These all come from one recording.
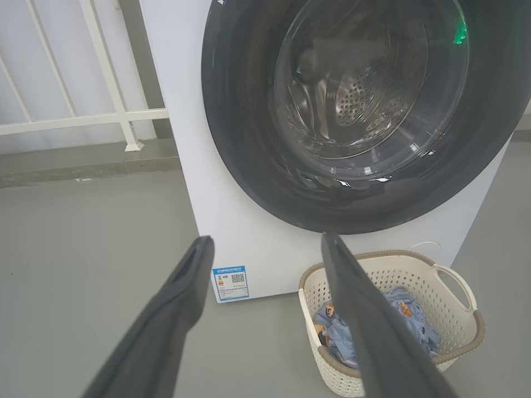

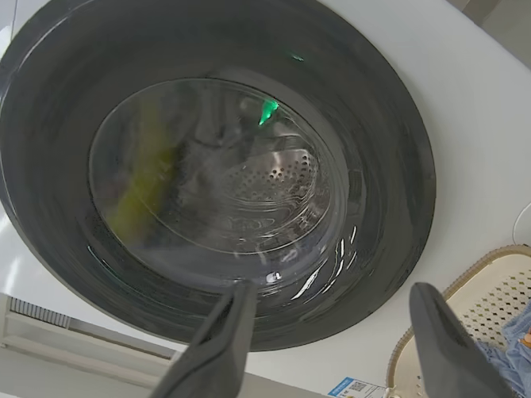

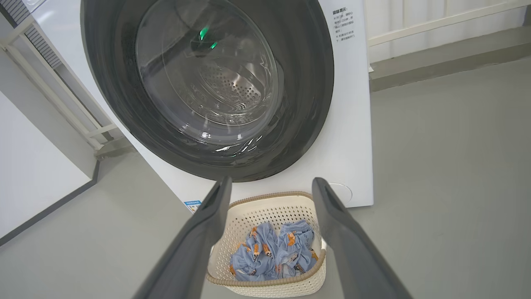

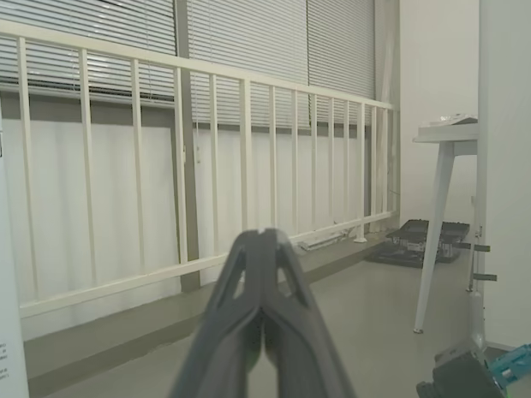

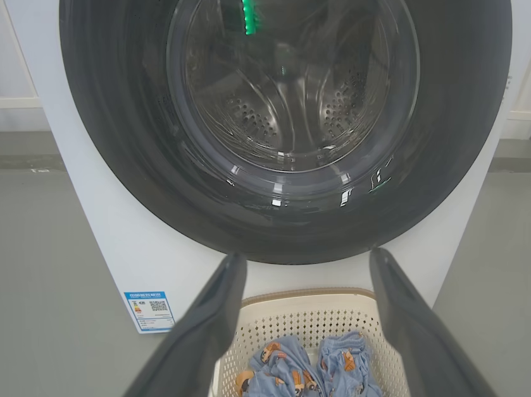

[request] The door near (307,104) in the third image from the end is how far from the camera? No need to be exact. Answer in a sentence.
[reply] The camera is 36 cm from the door near (307,104) in the third image from the end.
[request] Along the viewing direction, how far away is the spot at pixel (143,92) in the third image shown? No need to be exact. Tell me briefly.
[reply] About 43 cm from the camera.
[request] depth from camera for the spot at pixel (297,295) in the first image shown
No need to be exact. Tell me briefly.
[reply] Looks like 64 cm.
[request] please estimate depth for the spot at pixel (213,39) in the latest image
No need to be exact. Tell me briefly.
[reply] 38 cm from the camera.
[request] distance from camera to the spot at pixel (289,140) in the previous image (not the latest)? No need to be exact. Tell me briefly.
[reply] 185 cm from the camera.
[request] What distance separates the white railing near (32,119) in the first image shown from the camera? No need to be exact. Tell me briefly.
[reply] About 108 cm from the camera.
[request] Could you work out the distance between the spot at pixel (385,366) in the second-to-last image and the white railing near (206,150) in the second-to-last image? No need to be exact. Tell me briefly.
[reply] Somewhere around 91 cm.
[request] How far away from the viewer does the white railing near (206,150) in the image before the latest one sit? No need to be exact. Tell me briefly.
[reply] About 155 cm from the camera.
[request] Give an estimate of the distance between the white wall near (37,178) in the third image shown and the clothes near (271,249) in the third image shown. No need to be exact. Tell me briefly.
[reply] Straight line: 149 cm.
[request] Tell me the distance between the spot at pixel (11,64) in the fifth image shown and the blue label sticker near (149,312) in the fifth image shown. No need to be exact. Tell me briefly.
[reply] The distance is about 104 cm.
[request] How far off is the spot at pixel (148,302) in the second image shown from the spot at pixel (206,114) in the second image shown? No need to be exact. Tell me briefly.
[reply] They're about 26 cm apart.
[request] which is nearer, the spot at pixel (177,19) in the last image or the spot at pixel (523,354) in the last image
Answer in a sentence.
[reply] The spot at pixel (177,19) in the last image is the nearer one.
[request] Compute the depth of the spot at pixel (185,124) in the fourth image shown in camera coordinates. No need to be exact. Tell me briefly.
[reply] It's 146 cm away.
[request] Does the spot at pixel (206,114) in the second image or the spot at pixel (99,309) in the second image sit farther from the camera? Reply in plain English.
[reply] The spot at pixel (99,309) in the second image, I'd say.
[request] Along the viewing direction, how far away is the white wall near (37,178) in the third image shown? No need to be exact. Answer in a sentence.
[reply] The camera is 113 cm from the white wall near (37,178) in the third image shown.
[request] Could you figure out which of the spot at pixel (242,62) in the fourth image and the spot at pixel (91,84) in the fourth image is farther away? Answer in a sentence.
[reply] The farther one is the spot at pixel (242,62) in the fourth image.
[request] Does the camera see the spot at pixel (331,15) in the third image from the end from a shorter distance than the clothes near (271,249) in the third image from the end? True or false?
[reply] true
